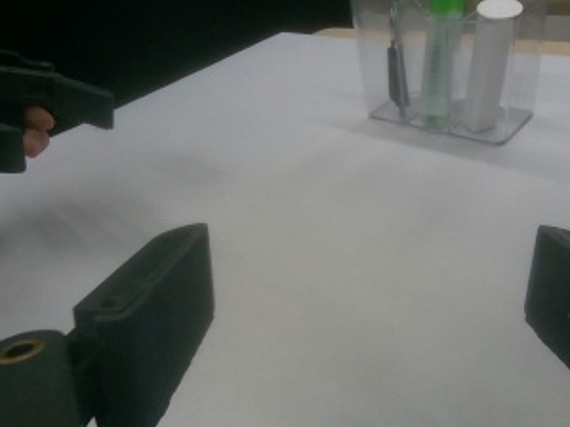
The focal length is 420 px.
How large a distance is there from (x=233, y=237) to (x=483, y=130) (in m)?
0.194

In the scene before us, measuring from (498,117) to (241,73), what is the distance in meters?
0.355

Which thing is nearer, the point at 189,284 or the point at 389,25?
the point at 189,284

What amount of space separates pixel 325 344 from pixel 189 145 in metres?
0.270

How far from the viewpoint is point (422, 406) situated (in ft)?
0.530

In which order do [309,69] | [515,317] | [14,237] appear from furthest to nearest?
[309,69] → [14,237] → [515,317]

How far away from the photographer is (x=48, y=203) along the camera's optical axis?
383mm

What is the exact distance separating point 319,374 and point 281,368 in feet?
0.062

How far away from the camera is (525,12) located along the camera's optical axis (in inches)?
9.35

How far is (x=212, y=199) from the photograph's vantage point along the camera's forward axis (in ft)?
1.063

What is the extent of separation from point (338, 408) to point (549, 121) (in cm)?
26.7

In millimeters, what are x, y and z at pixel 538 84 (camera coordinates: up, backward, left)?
(114, -342, -223)

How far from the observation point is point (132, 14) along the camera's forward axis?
88.5cm

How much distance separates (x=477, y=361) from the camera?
16.9 cm

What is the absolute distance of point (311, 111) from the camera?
1.331 feet

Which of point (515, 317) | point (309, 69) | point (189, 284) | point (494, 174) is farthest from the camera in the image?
point (309, 69)

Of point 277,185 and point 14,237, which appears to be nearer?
point 277,185

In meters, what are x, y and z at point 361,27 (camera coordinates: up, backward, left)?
(0.144, -0.318, -0.060)

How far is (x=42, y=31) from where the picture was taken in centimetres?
80.6

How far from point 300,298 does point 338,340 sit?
0.036 metres

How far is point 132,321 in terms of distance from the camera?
6.6 cm

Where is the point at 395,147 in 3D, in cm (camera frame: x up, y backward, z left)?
(5.2, -31.8, -8.7)

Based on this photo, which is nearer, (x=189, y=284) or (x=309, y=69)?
(x=189, y=284)
